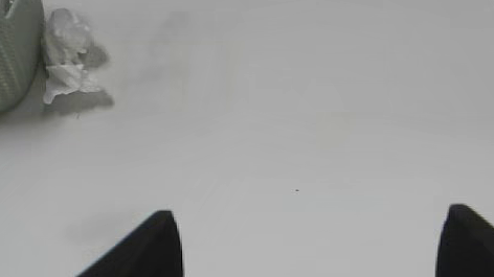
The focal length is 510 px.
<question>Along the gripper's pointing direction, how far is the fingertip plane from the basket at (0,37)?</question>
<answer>27.2cm.</answer>
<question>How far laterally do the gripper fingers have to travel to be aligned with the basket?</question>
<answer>Left by 21.6cm.</answer>
